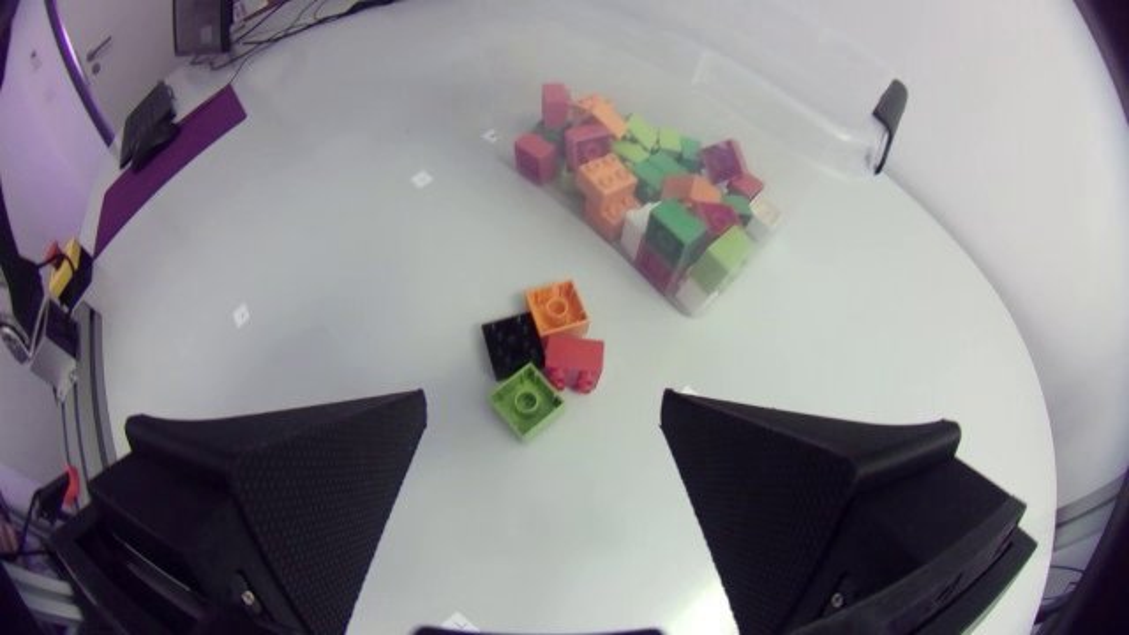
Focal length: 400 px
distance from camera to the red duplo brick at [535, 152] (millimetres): 282
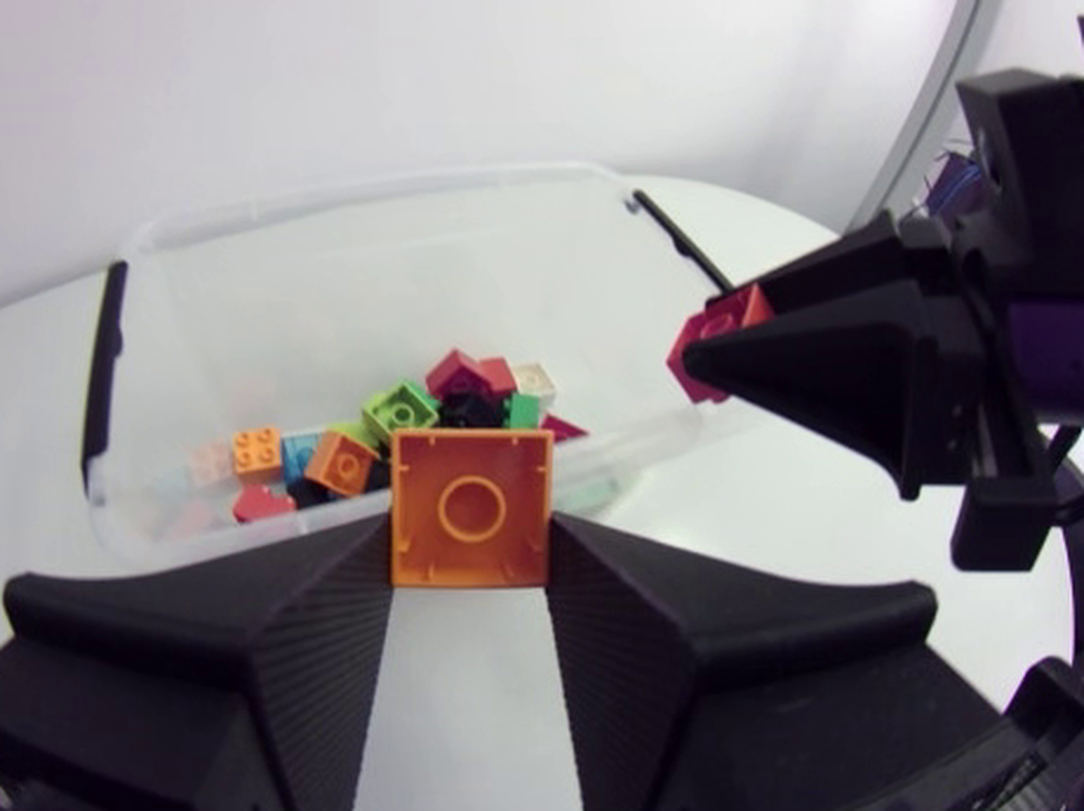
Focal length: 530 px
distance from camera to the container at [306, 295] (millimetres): 280
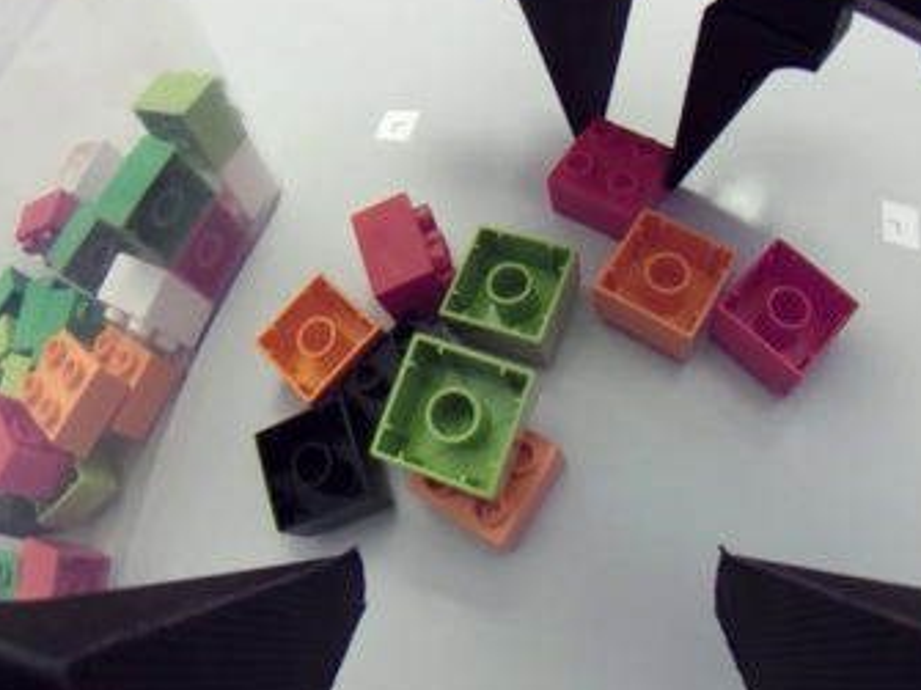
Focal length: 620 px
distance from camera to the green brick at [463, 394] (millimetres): 148
